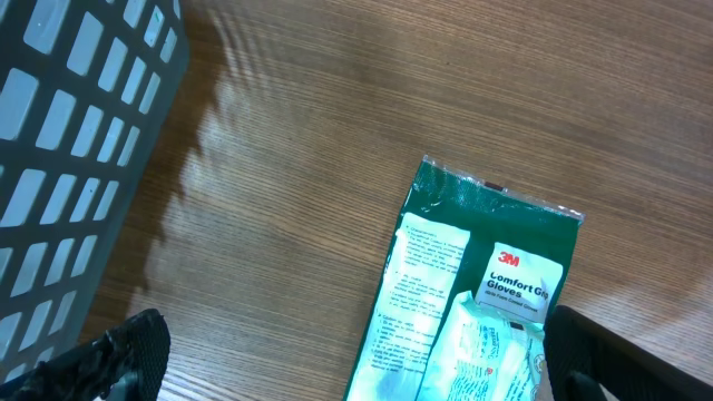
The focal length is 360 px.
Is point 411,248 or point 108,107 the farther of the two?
point 411,248

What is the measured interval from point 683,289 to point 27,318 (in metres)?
0.45

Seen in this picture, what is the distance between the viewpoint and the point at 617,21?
300mm

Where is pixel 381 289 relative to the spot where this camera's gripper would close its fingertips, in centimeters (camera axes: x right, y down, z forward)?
(1.8, 3.1, 17.3)

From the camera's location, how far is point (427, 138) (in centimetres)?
28.8

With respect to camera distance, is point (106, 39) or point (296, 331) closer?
point (106, 39)

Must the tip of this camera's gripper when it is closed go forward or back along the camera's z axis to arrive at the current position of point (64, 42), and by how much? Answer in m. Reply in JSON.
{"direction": "forward", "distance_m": 0.051}

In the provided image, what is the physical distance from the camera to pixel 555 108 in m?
0.29

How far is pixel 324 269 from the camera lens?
28.0cm

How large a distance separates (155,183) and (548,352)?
28.3cm

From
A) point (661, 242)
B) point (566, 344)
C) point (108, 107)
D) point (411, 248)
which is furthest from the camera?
point (661, 242)

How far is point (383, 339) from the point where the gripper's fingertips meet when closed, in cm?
18.2

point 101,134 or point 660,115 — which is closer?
point 101,134

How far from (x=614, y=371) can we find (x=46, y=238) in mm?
235

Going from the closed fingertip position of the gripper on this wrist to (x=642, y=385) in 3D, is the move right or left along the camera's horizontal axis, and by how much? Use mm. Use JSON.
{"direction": "right", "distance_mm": 52}

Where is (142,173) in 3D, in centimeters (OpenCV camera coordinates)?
(-16.5, -2.2, 27.4)

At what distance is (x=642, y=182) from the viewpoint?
0.963ft

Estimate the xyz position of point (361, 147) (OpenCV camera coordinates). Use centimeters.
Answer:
(0.3, -4.3, 28.6)

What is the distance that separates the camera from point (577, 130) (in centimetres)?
29.4

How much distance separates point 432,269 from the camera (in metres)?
0.27

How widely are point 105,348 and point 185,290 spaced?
0.22 meters

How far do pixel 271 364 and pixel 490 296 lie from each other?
0.17m

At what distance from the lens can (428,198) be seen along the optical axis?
0.28 metres

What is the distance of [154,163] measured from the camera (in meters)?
0.28

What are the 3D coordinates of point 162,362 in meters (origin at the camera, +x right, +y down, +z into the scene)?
(-0.049, 0.040, 0.089)

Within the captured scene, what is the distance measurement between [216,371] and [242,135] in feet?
0.60

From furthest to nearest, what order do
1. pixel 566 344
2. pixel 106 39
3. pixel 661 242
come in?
pixel 661 242 → pixel 106 39 → pixel 566 344
